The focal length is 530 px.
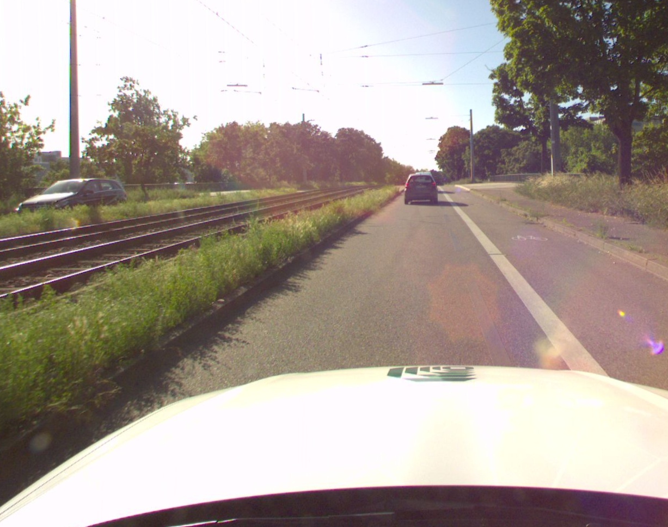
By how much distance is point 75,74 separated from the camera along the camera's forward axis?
29.0 meters

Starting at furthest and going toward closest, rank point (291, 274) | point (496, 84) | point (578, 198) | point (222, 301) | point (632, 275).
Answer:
point (496, 84)
point (578, 198)
point (291, 274)
point (632, 275)
point (222, 301)

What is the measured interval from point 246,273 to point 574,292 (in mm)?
4215

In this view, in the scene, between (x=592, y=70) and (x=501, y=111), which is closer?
(x=592, y=70)

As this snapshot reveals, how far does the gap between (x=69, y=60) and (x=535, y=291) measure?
2944 centimetres

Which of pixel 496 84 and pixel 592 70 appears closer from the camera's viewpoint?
pixel 592 70

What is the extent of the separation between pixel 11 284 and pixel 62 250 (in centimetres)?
339

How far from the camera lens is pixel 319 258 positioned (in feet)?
32.5

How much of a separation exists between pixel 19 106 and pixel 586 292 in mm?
37059

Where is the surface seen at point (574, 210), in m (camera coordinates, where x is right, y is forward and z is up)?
(8.15, 16.72, 1.68)

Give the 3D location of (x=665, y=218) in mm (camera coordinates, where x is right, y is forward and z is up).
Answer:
(7148, 10379, 865)

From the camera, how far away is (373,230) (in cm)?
1393

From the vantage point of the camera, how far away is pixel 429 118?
62.4 metres

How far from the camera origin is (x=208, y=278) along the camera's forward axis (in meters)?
6.27

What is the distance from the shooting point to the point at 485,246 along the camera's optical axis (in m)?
10.3

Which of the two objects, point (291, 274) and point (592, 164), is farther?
point (592, 164)

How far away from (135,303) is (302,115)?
76.6 metres

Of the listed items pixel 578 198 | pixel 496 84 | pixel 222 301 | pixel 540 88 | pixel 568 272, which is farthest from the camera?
pixel 496 84

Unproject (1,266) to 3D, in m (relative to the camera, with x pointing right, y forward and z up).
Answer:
(-5.22, 9.75, 0.06)

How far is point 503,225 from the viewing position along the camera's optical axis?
560 inches

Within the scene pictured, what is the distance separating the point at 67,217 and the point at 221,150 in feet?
202

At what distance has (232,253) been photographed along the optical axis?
27.4ft

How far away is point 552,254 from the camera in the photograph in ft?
30.3
